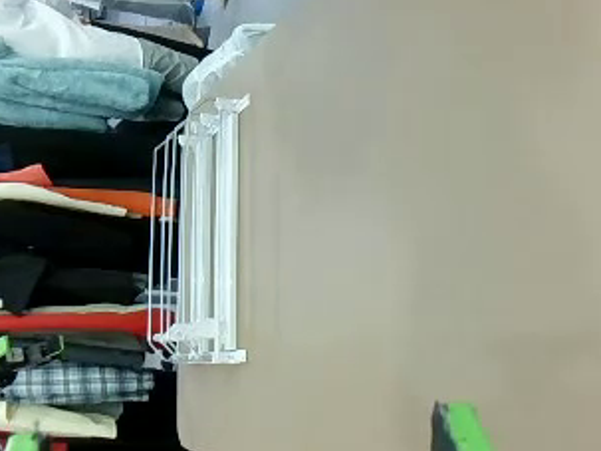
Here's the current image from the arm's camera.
How far back from the lens is the spot at pixel <237, 231>? Answer in a sentence. It's 105.8 centimeters away.
Depth difference? the spot at pixel <72, 72> vs. the spot at pixel <231, 165>. Answer in a sentence. That's about 56.9 centimeters.
The spot at pixel <70, 92> and the spot at pixel <598, 76>: which of them is farther from the lens? Answer in a sentence. The spot at pixel <70, 92> lies farther out.
how far away is the spot at pixel <475, 448> from the camera in this shot
Answer in a sentence. That's 12.2 centimeters.
what's the real distance the spot at pixel <231, 165> to the spot at pixel <475, 448>
Tell me briefly. About 96.2 centimeters apart.
how far away is the spot at pixel <598, 76> from the spot at pixel <72, 72>
Tell me briefly. Best guess: 139.8 centimeters.
Tell me how far it is between the spot at pixel <237, 231> and the spot at pixel <70, 92>. Answer in a sentence. The distance is about 80.5 centimeters.
